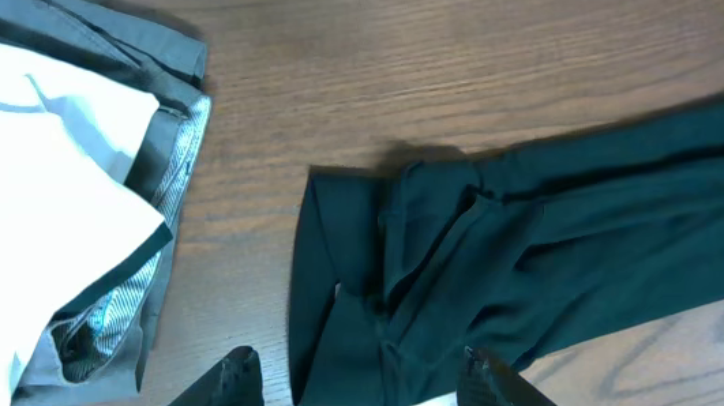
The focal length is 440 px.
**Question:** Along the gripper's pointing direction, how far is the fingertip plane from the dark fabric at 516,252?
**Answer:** 23.9cm.

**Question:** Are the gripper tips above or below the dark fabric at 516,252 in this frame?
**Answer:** Below.

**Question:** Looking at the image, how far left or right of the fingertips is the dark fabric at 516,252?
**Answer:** Right by 12.7cm.

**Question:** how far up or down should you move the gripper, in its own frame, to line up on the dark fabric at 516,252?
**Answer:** Down by 11.7cm.

